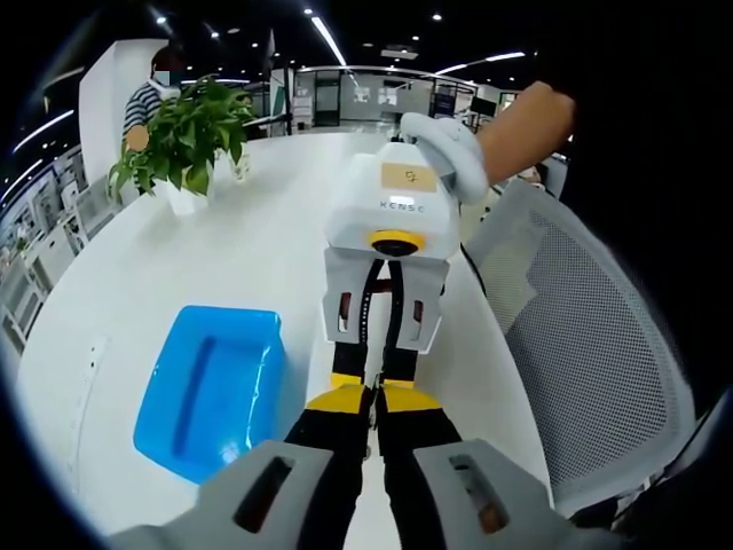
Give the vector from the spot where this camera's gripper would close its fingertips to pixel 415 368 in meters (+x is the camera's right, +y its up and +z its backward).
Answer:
(0.026, -0.003, -0.037)

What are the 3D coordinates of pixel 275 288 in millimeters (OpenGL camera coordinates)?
(-129, -16, -308)

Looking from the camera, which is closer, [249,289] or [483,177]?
[483,177]

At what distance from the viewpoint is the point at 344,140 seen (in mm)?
1194

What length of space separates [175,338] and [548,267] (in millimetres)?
441

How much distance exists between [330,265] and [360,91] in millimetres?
6463

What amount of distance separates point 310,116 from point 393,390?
6.70 m

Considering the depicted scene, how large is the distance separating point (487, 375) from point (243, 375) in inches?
10.04

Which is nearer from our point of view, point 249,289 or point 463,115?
point 249,289

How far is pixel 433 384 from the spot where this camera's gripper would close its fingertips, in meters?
0.13

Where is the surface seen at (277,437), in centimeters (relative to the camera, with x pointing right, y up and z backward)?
(-8.2, -14.1, -16.6)

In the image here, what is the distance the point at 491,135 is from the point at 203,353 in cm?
39.9

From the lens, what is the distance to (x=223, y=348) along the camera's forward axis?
226 mm

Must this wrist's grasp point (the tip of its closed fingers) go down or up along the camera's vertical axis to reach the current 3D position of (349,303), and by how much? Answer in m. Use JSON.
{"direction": "up", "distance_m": 0.041}

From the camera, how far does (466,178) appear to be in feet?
0.35

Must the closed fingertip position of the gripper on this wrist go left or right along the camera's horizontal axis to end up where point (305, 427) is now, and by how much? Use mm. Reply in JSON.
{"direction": "left", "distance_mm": 25}

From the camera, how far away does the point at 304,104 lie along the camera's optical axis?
16.023 ft

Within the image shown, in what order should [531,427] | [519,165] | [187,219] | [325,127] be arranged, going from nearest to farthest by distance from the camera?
[531,427]
[519,165]
[187,219]
[325,127]

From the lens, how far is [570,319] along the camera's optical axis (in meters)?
0.21

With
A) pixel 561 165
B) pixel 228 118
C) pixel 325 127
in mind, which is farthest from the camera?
pixel 325 127

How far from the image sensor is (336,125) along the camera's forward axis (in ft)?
17.47

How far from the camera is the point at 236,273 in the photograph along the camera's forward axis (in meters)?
0.33

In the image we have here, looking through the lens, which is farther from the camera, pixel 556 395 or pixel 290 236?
pixel 290 236

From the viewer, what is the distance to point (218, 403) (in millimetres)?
177

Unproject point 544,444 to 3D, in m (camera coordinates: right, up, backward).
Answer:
(0.192, -0.186, -0.166)

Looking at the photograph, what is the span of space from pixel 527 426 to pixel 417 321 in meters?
0.18

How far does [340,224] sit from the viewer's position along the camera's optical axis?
107 millimetres
